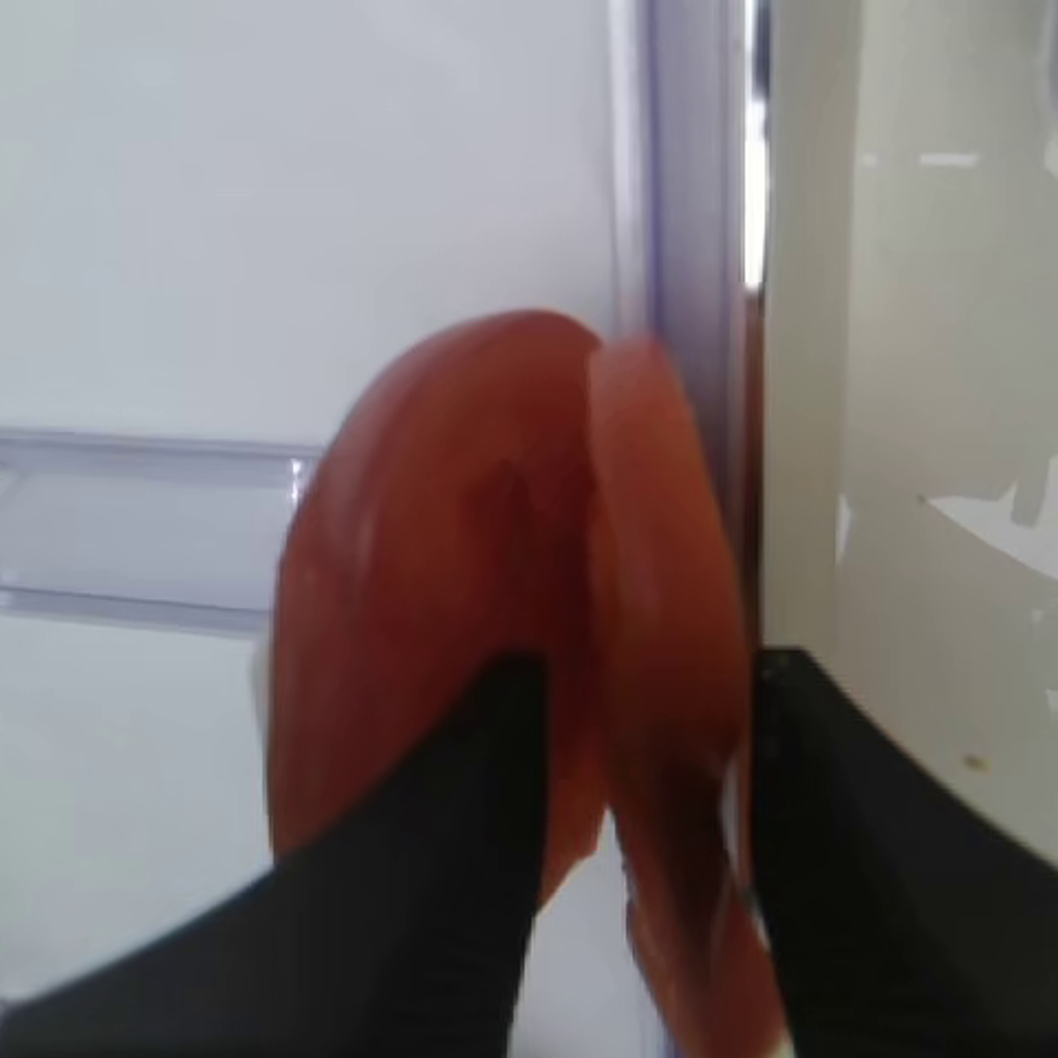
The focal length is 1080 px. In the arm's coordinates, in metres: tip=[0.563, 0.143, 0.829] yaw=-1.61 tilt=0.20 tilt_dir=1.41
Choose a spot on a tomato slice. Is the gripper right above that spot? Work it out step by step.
Tomato slice: at (666, 574)
Going straight down, the gripper lands at: (651, 727)
Offset right in the image ≈ 0.004 m
Offset up in the image ≈ 0.025 m
Image right, in the arm's axes = (cos(yaw), sin(yaw)) = (cos(-1.61), sin(-1.61)) = (-0.039, -0.999)
Image up, in the arm's axes = (-sin(yaw), cos(yaw)) = (0.999, -0.039)
Move = offset right * image right + offset up * image up = 0.004 * (-0.039, -0.999) + 0.025 * (0.999, -0.039) = (0.025, -0.005) m
New position = tip + move = (0.563, 0.143) + (0.025, -0.005) = (0.588, 0.138) m
Length of the move = sqrt(0.025^2 + (-0.005)^2) = 0.025 m
Lined up (within 0.02 m)? 0.025 >= 0.02, so no
